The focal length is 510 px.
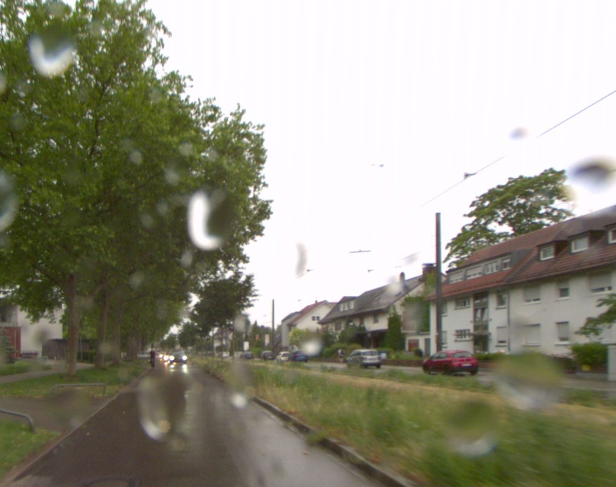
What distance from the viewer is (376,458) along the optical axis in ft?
22.2

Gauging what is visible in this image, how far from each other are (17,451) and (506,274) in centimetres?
4223

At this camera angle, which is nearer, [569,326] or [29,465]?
[29,465]

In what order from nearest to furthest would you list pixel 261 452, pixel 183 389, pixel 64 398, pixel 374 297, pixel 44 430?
1. pixel 261 452
2. pixel 44 430
3. pixel 64 398
4. pixel 183 389
5. pixel 374 297

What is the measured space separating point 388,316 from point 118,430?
181 ft

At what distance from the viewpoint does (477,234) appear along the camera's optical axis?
7378 cm

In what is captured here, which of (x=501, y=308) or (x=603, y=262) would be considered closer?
(x=603, y=262)

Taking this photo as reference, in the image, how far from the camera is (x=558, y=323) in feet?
124

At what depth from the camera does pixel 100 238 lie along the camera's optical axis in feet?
55.2

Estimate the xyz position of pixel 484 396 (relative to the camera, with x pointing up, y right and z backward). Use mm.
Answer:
(-5260, 5768, -18727)

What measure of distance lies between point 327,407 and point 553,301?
31507 millimetres

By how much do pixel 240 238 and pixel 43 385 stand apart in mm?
11845

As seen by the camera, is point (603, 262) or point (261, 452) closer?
point (261, 452)

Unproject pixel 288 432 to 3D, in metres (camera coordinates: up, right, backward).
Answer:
(-3.48, -0.37, -9.29)

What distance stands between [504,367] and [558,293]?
285 inches

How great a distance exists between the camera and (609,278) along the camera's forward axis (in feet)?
114

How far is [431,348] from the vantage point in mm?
56612

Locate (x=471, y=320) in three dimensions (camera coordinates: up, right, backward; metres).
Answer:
(-6.81, 13.04, -47.25)

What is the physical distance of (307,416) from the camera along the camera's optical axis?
9475 mm

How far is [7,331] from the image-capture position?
45.0m

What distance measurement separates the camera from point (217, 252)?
3061cm

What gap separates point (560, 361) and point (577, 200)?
46.9 meters

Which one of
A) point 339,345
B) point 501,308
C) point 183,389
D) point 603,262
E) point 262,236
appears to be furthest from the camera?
point 339,345
